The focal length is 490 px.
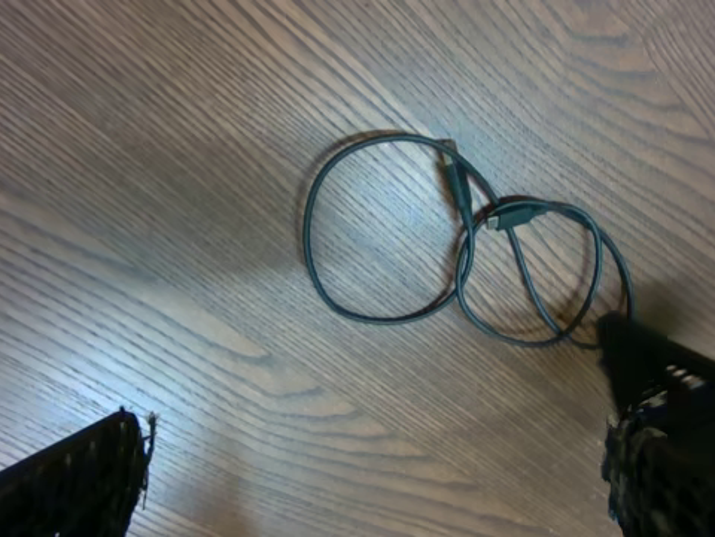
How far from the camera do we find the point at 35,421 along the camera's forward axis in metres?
0.282

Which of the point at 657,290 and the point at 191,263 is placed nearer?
the point at 191,263

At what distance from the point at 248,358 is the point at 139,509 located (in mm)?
120

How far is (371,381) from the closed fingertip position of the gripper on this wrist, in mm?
218

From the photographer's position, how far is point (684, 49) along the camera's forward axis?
11.30 inches

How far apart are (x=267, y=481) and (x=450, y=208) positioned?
0.688 feet

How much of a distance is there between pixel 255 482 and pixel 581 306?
24.5cm

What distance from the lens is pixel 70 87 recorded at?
24.4cm

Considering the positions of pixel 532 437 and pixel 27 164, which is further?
pixel 532 437

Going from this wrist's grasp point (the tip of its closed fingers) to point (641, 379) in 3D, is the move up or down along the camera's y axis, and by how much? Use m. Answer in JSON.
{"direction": "down", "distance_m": 0.027}

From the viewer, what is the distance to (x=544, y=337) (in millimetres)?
322

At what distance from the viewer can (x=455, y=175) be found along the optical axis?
0.929ft

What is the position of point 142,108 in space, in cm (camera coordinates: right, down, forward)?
(-10.9, -8.1, 25.1)

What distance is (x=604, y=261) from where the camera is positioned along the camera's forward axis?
1.031 feet

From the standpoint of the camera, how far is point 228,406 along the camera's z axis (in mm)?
299

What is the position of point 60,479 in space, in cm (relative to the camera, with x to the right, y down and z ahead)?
(-4.5, 3.2, 7.5)

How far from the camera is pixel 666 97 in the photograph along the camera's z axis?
0.293 meters

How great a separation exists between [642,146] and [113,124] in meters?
0.309

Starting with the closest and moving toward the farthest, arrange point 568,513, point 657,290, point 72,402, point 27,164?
1. point 27,164
2. point 72,402
3. point 657,290
4. point 568,513

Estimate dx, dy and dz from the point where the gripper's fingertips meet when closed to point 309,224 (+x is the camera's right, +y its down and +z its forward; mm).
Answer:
(-31, -59, 182)

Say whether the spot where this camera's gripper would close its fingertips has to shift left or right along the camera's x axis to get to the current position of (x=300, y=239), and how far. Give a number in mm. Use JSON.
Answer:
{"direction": "left", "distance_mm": 37}

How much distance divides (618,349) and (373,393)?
0.151 meters

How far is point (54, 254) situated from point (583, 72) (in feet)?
1.032

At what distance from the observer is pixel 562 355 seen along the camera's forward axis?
12.92 inches

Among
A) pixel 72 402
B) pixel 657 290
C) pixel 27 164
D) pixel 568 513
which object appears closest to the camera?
pixel 27 164

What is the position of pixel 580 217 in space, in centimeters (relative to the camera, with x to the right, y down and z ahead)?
(14.3, -3.3, 30.3)
